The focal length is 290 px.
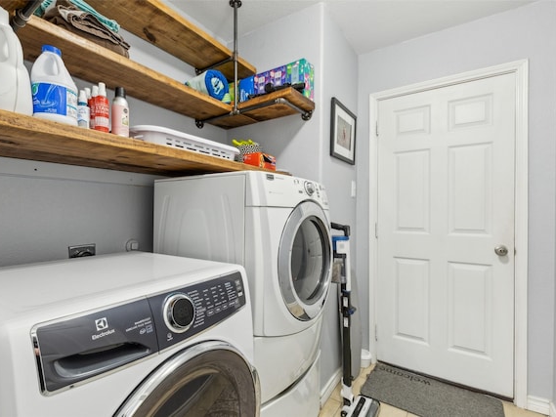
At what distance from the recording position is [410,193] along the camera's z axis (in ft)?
7.40

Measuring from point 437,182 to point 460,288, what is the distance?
0.78 meters

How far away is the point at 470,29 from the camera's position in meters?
2.07

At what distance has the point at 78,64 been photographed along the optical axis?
1.18 metres

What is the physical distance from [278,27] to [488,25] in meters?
1.44

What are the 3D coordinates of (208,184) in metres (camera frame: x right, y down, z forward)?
(-0.31, -0.11, 1.28)

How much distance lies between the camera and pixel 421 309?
222 cm

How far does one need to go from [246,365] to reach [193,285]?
331mm

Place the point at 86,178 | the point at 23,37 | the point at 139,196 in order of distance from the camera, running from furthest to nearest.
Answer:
the point at 139,196, the point at 86,178, the point at 23,37

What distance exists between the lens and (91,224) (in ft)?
4.48

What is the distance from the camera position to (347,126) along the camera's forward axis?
219cm

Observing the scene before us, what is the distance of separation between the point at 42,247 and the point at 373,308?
2.23 m

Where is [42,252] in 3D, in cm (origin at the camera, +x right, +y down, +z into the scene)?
(-101, 19, 120)

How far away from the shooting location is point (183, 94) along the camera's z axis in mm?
1512

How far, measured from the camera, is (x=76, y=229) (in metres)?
1.31

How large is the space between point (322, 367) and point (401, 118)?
6.28 feet

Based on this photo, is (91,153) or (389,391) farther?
(389,391)

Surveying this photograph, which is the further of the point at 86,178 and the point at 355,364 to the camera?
the point at 355,364

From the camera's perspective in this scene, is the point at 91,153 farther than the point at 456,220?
No

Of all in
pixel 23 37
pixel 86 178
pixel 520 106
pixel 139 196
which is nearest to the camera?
pixel 23 37

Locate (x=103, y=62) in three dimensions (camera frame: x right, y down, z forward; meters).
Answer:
(-0.73, -0.61, 1.16)

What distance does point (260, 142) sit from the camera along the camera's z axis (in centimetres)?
208

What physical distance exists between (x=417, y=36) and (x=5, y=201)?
274cm
